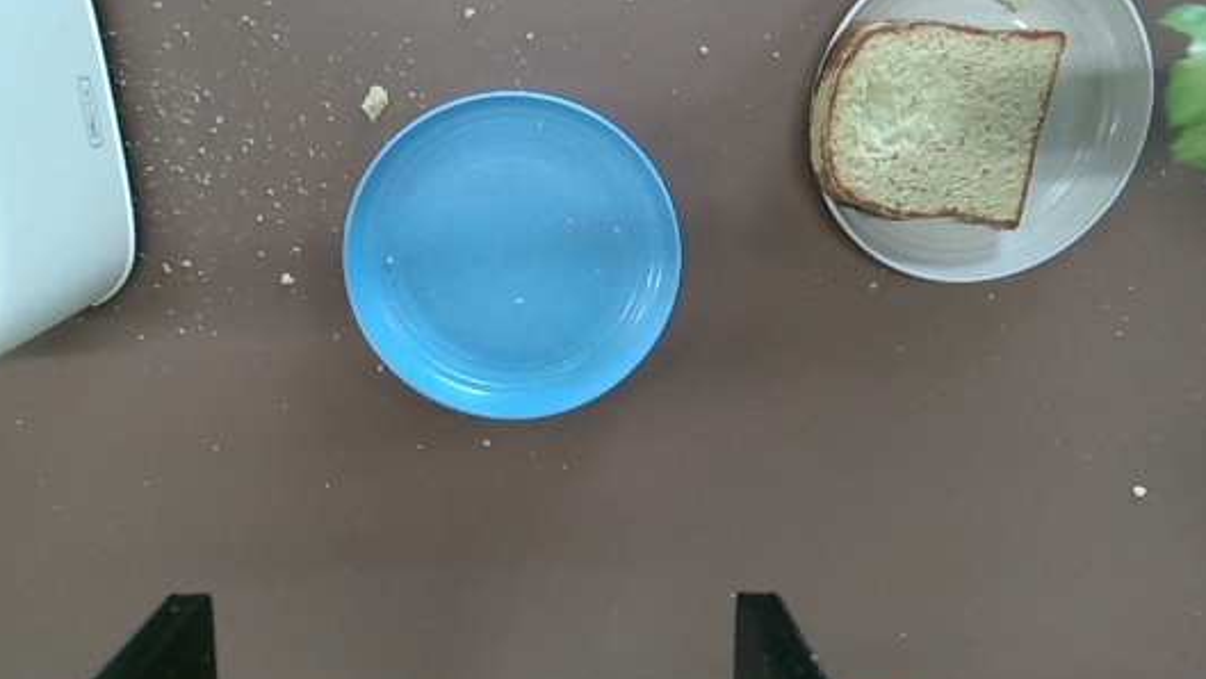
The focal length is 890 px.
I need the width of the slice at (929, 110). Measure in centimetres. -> 13.5
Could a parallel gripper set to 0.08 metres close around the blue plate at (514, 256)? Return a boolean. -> False
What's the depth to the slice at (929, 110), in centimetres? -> 48.6
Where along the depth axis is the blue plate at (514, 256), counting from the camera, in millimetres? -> 537
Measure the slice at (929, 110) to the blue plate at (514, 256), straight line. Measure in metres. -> 0.249
